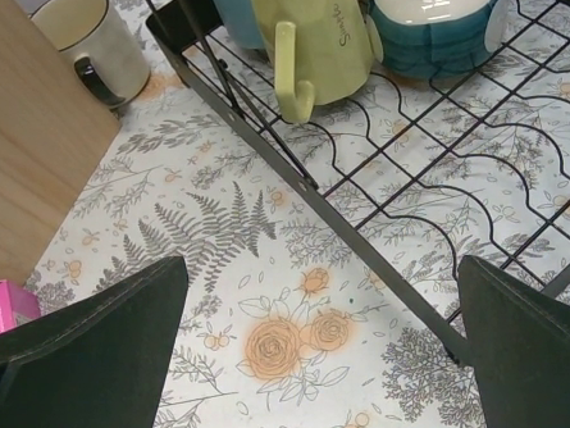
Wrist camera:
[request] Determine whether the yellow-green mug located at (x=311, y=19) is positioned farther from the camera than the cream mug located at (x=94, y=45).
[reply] No.
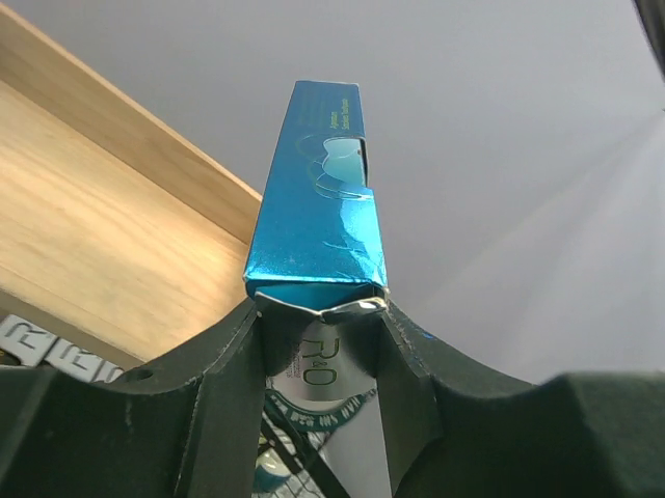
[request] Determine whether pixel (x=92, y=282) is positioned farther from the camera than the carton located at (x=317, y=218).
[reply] Yes.
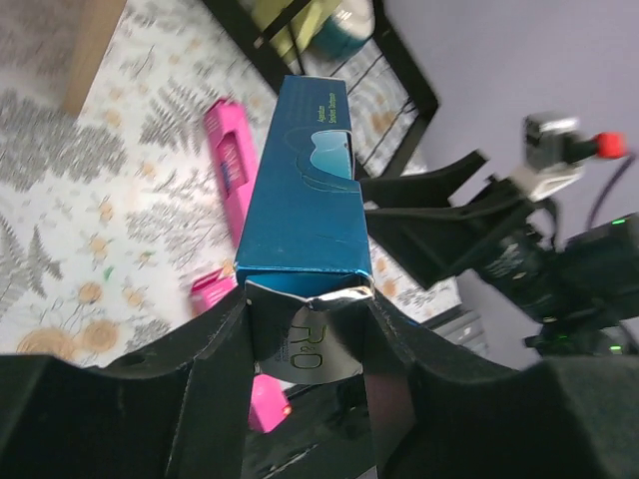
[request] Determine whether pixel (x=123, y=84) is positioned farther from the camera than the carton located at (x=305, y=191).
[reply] Yes.
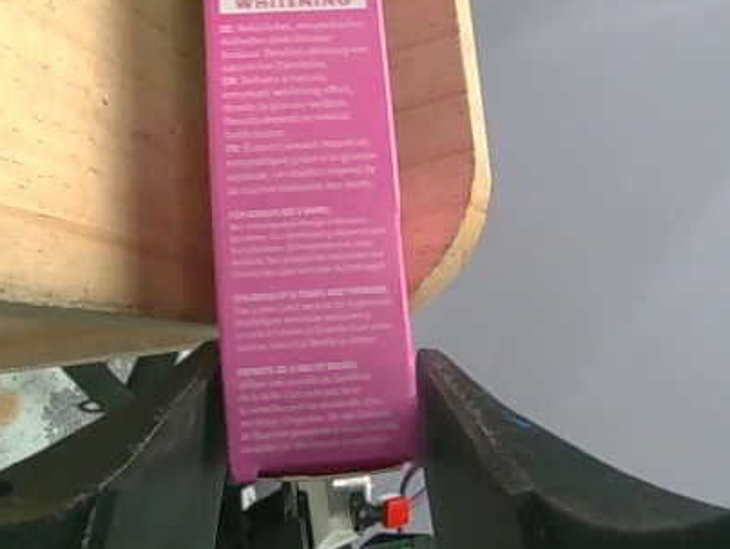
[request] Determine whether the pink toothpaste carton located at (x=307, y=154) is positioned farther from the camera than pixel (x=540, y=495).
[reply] Yes.
